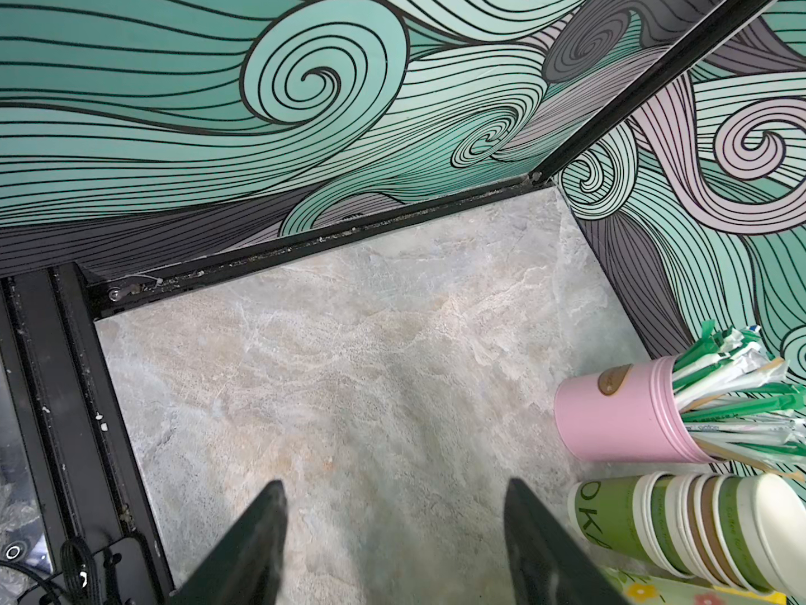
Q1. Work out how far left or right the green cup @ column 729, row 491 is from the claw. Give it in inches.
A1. 11.5 right

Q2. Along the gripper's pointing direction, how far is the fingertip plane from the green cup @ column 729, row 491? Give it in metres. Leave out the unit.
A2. 0.151

